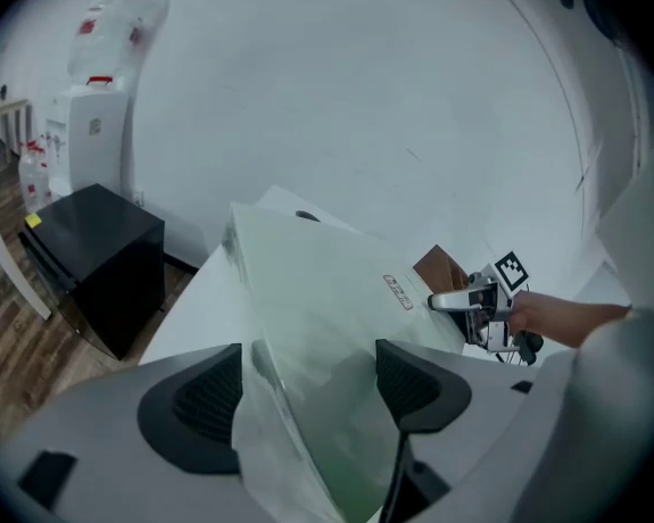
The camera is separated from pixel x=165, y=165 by 48.4 cm.
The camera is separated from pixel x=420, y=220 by 71.0 cm.
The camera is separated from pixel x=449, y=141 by 50.6 cm.
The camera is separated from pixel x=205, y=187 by 57.2 cm.
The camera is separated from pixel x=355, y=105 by 44.4 cm.
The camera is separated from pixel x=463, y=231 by 75.0 cm.
